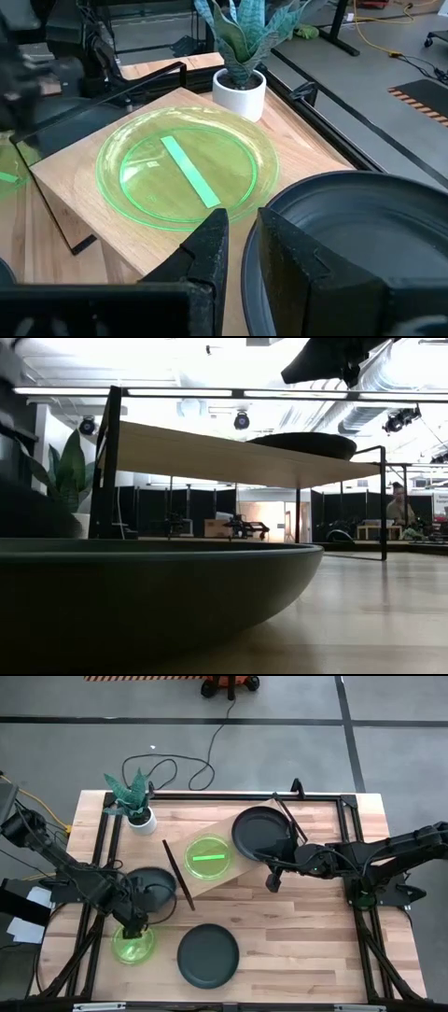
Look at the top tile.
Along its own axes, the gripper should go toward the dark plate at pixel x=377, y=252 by 10 centimeters to the right and 7 centimeters down.
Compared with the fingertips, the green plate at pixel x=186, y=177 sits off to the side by 4 centimeters to the left.
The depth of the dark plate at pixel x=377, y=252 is 20 centimeters.
